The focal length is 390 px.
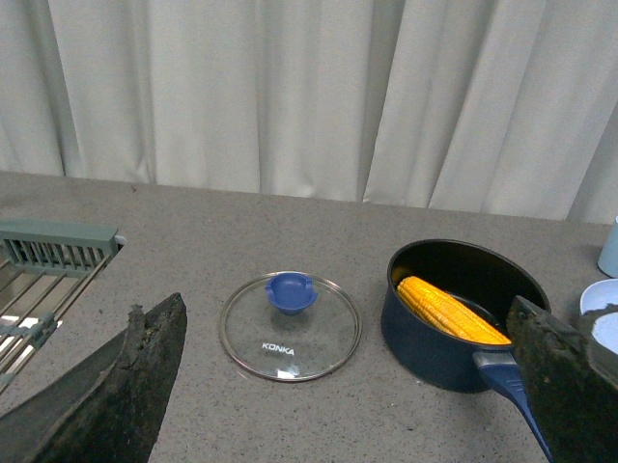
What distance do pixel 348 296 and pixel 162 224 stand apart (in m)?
0.34

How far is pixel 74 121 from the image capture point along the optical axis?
26.57 inches

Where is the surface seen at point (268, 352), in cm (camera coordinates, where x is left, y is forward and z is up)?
(4.4, 42.7, -12.7)

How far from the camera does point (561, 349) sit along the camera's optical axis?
0.08 metres

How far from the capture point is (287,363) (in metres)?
0.42

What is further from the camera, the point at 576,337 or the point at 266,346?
the point at 266,346

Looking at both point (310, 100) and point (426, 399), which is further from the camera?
point (310, 100)

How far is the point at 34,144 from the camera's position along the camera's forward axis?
0.72 m

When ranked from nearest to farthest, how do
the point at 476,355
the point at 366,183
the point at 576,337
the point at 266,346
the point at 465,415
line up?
the point at 576,337
the point at 476,355
the point at 465,415
the point at 266,346
the point at 366,183

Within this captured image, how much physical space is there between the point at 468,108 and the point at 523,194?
0.682 ft

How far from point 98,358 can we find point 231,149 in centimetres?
65.3

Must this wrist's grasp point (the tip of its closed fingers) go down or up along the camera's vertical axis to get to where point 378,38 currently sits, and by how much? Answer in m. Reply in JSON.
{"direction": "up", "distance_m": 0.324}

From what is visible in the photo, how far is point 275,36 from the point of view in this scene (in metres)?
0.59

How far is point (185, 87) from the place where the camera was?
638 mm

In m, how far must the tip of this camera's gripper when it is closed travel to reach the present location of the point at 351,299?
0.41

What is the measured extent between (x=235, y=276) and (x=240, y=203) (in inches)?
8.18

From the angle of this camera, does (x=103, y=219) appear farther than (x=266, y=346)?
Yes

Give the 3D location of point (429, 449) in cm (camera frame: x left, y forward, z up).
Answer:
(-11.0, 34.9, -19.4)

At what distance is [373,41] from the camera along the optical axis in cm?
58.8

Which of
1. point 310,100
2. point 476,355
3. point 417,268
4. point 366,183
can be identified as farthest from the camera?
point 366,183

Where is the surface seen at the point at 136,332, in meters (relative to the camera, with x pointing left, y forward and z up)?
(0.036, 0.079, -0.020)

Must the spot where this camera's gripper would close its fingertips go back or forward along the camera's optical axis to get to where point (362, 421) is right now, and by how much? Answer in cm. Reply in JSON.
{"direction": "forward", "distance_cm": 26.6}

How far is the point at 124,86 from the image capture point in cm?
65.1

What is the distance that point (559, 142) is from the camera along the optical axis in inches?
25.19

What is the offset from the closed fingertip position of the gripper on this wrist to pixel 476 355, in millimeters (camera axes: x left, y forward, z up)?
(-145, 251, -90)

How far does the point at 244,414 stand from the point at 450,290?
0.31 metres

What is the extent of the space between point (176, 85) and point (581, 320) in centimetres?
69.0
